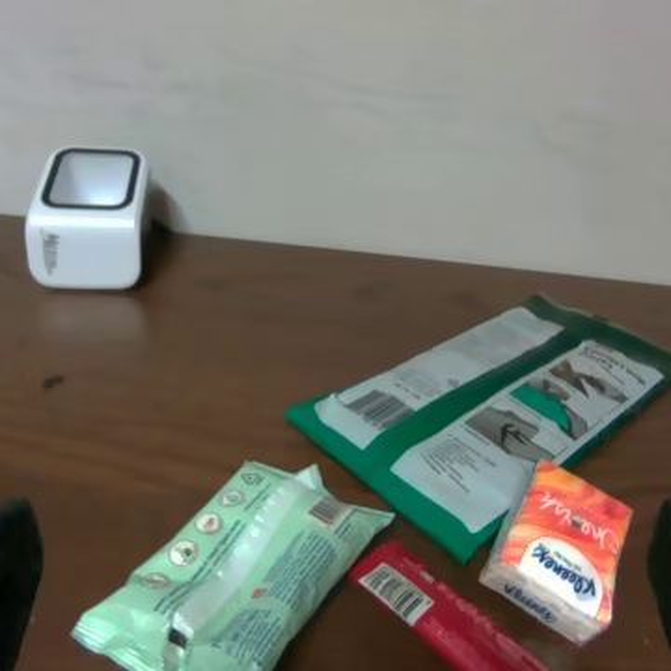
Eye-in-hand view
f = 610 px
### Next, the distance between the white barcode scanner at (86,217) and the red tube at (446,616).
392 millimetres

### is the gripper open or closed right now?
it's open, with its tips far apart.

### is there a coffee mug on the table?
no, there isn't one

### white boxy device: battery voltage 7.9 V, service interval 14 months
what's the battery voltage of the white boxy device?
7.9 V

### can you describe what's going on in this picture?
several packaged items are lying on a dark brown wooden surface in front of a pale wall. there are a couple of green packs, a red package and a small orange and red kleenex pack, with a white boxy device standing at the back left. dark gripper tips poke in at the left and right edges.

